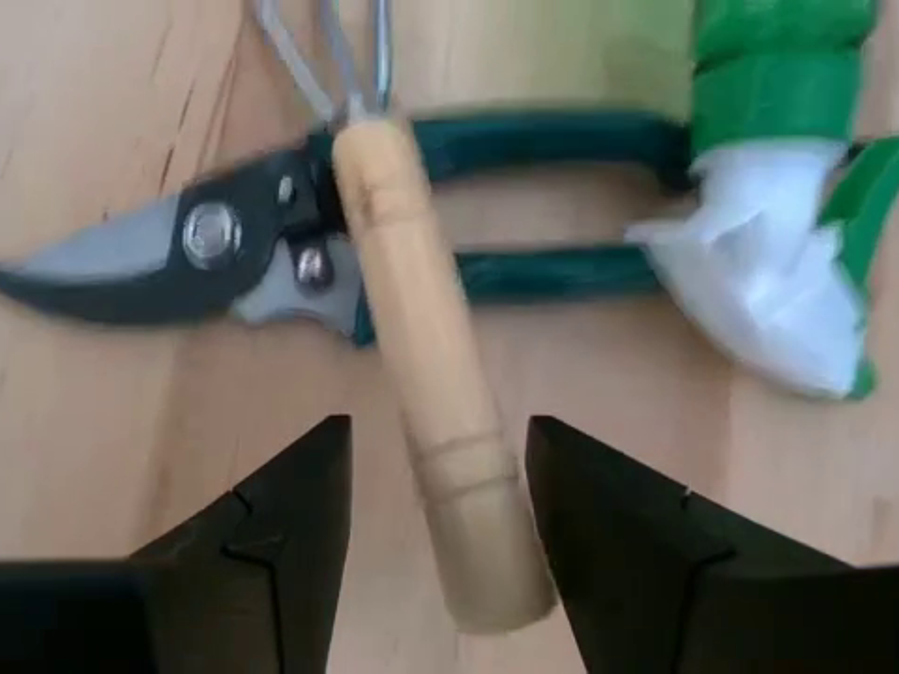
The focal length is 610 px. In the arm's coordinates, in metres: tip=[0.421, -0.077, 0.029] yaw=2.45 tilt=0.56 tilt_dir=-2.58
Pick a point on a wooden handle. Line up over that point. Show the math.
Wooden handle: pixel (429, 422)
Going straight down, the gripper lands at: (445, 448)
Error right in the picture ≈ -0.007 m
Error up in the picture ≈ 0.003 m
Picture right, in the arm's axes = (cos(yaw), sin(yaw)) = (cos(2.45), sin(2.45)) = (-0.770, 0.638)
Picture up, in the arm's axes = (-sin(yaw), cos(yaw)) = (-0.638, -0.770)
Move = error right × picture right + error up × picture up = -0.007 × (-0.770, 0.638) + 0.003 × (-0.638, -0.770) = (0.003, -0.007) m
Target = tip + move = (0.421, -0.077) + (0.003, -0.007) = (0.424, -0.084) m
Distance to move = √(0.003² + (-0.007)²) = 0.008 m
Lined up to begin with (within 0.02 m)? 0.008 < 0.02, so yes
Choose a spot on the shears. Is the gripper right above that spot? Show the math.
Shears: pixel (235, 253)
Going straight down, the gripper lands at: (445, 448)
Error right in the picture ≈ -0.040 m
Error up in the picture ≈ 0.041 m
Picture right, in the arm's axes = (cos(yaw), sin(yaw)) = (cos(2.45), sin(2.45)) = (-0.770, 0.638)
Picture up, in the arm's axes = (-sin(yaw), cos(yaw)) = (-0.638, -0.770)
Move = error right × picture right + error up × picture up = -0.040 × (-0.770, 0.638) + 0.041 × (-0.638, -0.770) = (0.005, -0.057) m
Target = tip + move = (0.421, -0.077) + (0.005, -0.057) = (0.426, -0.134) m
Distance to move = √(0.005² + (-0.057)²) = 0.057 m
Lined up (within 0.02 m)? 0.057 ≥ 0.02, so no
